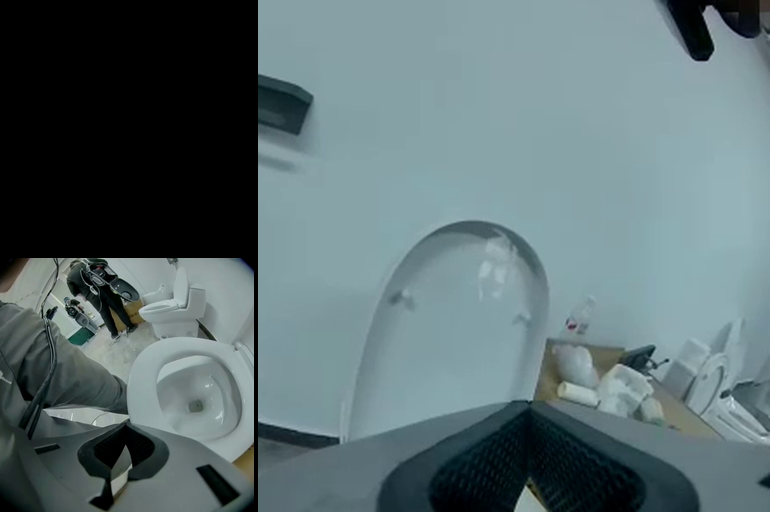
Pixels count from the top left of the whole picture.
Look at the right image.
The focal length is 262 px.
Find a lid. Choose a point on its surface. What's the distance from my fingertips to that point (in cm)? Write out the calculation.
Where the fingertips would meet: pixel (539, 395), depth: about 11.0 cm
Lid: pixel (455, 324), depth: about 49.1 cm
Ahead = object depth - fingertip depth = 49.1 - 11.0 = 38.1 cm
Right of the fingertips: about -13.4 cm
Down from the fingertips: about 4.3 cm
Distance = sqrt(ahead^2 + right^2 + down^2) = sqrt(38.1^2 + (-13.4)^2 + 4.3^2) = 40.6 cm
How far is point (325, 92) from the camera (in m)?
0.441
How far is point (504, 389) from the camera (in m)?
0.573
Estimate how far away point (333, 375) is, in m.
0.656
